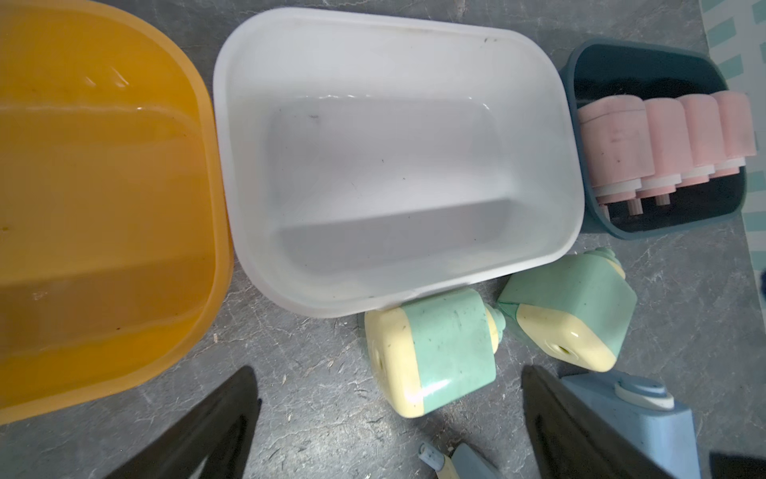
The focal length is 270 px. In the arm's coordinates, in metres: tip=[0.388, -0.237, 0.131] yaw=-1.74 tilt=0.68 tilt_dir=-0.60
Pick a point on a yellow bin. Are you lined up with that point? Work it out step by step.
Yellow bin: at (115, 243)
Spot straight below the gripper: (338, 324)
Gap right in the image ≈ -0.138 m
Gap up in the image ≈ 0.054 m
Image right, in the arm's axes = (cos(yaw), sin(yaw)) = (cos(-1.74), sin(-1.74)) = (-0.168, -0.986)
Image up, in the arm's axes = (-sin(yaw), cos(yaw)) = (0.986, -0.168)
Move = gap right * image right + gap up * image up = -0.138 * (-0.168, -0.986) + 0.054 * (0.986, -0.168) = (0.076, 0.127) m
New position = tip + move = (0.388, -0.237) + (0.076, 0.127) = (0.464, -0.110) m
Distance to move = sqrt(0.076^2 + 0.127^2) = 0.148 m
Lined up (within 0.02 m)? 0.148 >= 0.02, so no
